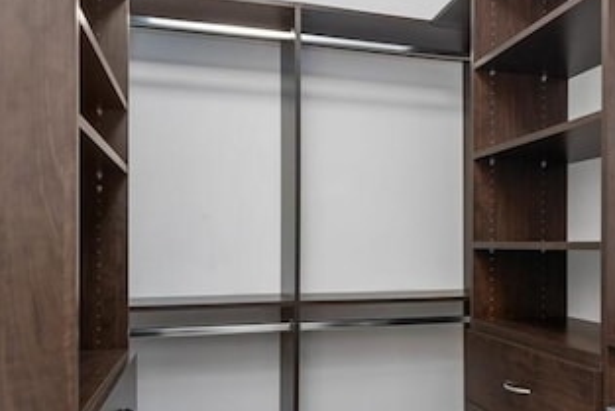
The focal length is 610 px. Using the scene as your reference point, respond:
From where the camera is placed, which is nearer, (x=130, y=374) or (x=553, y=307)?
(x=130, y=374)

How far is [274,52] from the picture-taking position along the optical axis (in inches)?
99.3

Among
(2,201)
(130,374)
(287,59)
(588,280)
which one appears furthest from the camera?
(287,59)

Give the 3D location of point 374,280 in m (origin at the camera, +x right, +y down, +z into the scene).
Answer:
(0.29, 0.33, 2.58)

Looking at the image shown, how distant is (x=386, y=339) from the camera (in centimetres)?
256

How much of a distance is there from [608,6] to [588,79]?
2.42ft

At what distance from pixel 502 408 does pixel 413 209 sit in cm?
111

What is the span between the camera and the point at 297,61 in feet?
7.08

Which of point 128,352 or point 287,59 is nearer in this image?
point 128,352

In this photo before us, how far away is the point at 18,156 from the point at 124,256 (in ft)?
2.56

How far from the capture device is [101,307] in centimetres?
180

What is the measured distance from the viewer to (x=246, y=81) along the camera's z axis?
2507 mm

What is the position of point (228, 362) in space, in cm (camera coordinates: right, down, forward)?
(-31, 64, 245)

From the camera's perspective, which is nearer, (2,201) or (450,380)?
(2,201)

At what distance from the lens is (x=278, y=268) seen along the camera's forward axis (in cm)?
250

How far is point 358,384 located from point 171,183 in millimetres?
1125

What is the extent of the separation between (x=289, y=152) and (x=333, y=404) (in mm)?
1070

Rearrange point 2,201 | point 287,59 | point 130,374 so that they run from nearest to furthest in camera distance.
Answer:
point 2,201, point 130,374, point 287,59

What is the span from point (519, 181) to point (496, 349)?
0.64 metres

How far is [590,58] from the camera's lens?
74.2 inches

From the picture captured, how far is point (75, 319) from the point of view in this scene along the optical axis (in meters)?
1.07

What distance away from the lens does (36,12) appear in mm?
1098

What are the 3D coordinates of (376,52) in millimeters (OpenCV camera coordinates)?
(278, -593, 2397)
